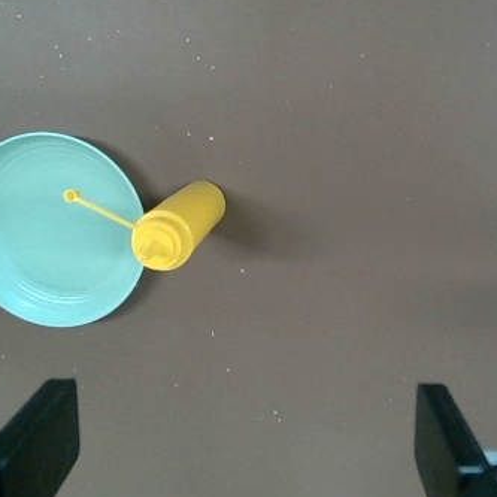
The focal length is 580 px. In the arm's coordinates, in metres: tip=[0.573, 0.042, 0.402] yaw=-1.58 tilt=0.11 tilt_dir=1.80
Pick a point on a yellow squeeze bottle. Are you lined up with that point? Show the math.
Yellow squeeze bottle: pixel (172, 229)
Where the gripper would land: (318, 189)
Offset right in the picture ~ -0.102 m
Offset up in the picture ~ -0.009 m
Picture right, in the arm's axes = (cos(yaw), sin(yaw)) = (cos(-1.58), sin(-1.58)) = (-0.009, -1.000)
Picture up, in the arm's axes = (-sin(yaw), cos(yaw)) = (1.000, -0.009)
Move = offset right * picture right + offset up * picture up = -0.102 * (-0.009, -1.000) + (-0.009) * (1.000, -0.009) = (-0.008, 0.102) m
New position = tip + move = (0.573, 0.042) + (-0.008, 0.102) = (0.565, 0.144) m
Length of the move = sqrt((-0.008)**2 + 0.102**2) = 0.102 m
Lined up (within 0.02 m)? 0.102 >= 0.02, so no
